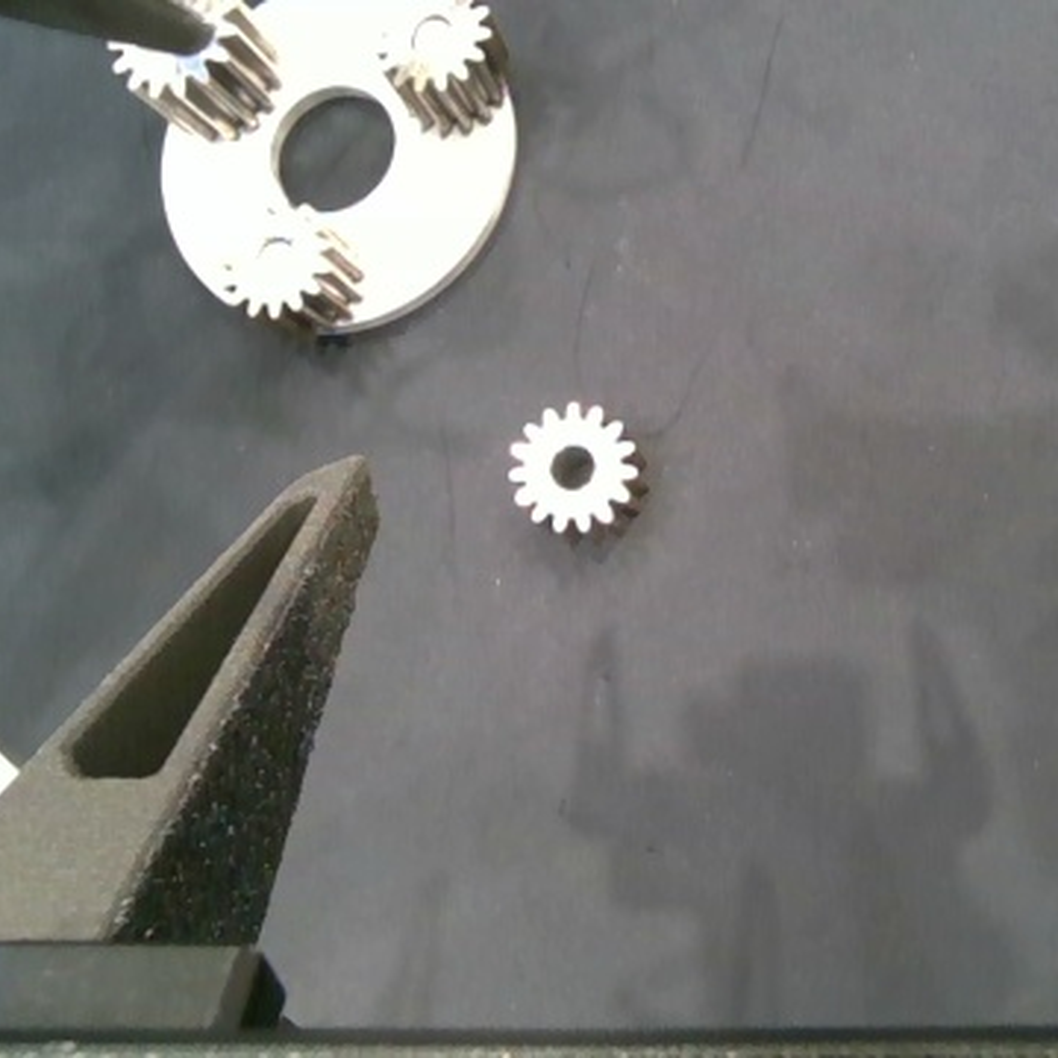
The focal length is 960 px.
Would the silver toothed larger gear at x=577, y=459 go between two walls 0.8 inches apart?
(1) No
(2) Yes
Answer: 1
